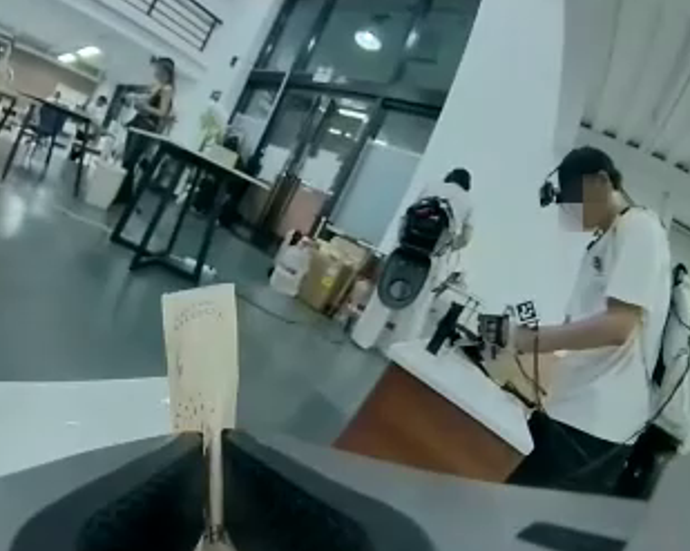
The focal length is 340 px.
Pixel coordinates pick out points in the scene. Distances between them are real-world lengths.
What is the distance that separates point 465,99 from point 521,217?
4.698 ft

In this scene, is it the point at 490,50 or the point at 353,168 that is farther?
the point at 353,168

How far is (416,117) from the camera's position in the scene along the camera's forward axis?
171.29 inches

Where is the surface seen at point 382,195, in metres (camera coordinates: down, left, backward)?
(-1.004, -0.503, -4.406)

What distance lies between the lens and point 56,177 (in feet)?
8.59

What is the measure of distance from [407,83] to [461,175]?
237.6 cm

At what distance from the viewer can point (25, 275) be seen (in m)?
0.93

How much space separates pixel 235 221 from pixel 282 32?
378.0cm

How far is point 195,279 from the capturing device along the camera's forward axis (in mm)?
1998

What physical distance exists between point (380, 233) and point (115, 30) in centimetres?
548.3

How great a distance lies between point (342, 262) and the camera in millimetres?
3317

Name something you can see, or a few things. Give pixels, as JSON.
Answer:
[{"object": "stick", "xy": [204, 355]}]

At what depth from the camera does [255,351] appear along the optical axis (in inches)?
65.31

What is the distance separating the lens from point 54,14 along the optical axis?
129.32 inches

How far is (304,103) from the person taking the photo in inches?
198.53

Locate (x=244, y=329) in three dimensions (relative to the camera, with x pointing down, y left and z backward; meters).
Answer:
(0.309, 0.549, -1.840)

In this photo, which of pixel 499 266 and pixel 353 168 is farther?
pixel 353 168

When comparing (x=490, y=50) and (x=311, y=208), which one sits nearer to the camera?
(x=490, y=50)
